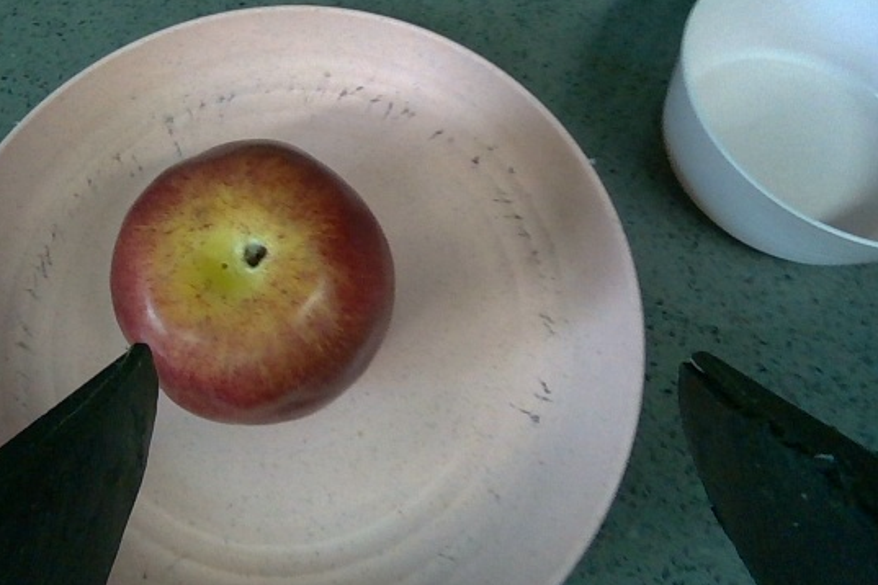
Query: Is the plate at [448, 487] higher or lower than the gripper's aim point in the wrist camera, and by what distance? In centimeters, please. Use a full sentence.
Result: From the hand camera's perspective, the plate is offset from the gripper centerline by 10.0 cm down.
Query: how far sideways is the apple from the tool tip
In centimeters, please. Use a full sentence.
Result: To be in line with the apple, the fingertips should slide 3.4 cm left.
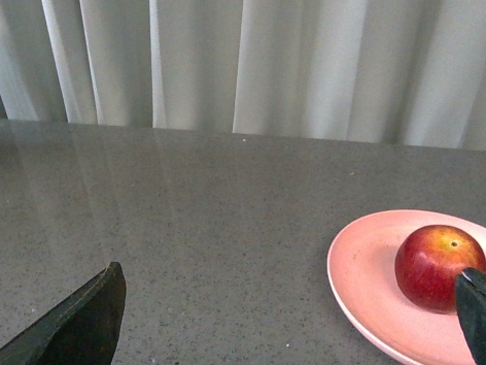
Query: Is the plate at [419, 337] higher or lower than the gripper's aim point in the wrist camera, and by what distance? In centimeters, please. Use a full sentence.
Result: From the hand camera's perspective, the plate is offset from the gripper centerline by 22.8 cm down.
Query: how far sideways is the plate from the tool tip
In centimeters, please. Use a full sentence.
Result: To be in line with the plate, the fingertips should slide 14.7 cm right.
